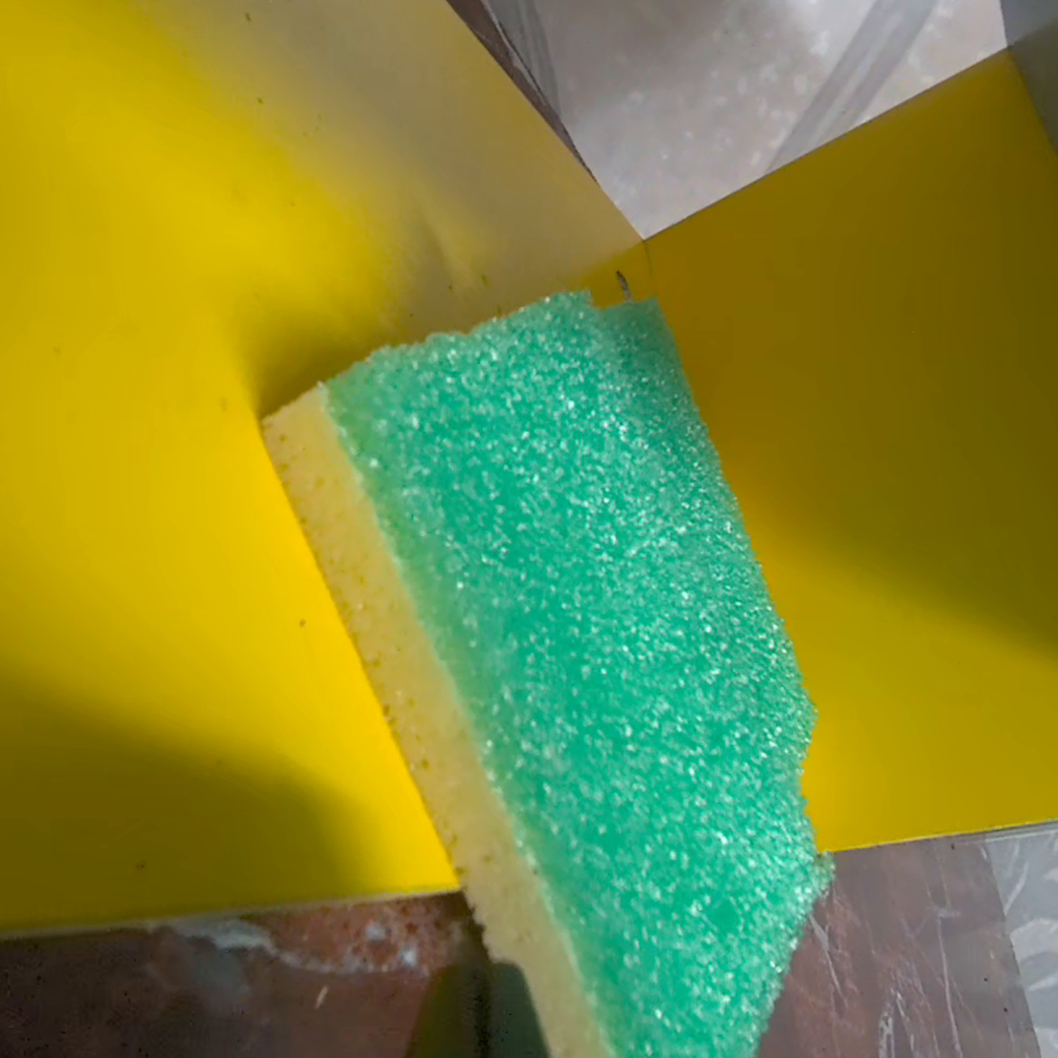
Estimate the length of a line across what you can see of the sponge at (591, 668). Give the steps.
Actual span ≈ 11.6 cm
Opposite edges: (445, 336), (757, 1045)
Span in the image = sqrt((757 - 445)^2 + (1045 - 336)^2) = 775 px
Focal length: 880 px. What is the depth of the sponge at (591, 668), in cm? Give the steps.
Depth = focal length * actual span / span in the image = 880 * 11.6 / 775 = 13.2 cm
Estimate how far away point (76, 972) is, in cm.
9.1
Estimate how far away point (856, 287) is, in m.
0.266
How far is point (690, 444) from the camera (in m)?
0.214
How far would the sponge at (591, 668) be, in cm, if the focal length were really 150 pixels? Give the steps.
Depth = focal length * actual span / span in the image = 150 * 11.6 / 775 = 2.2 cm
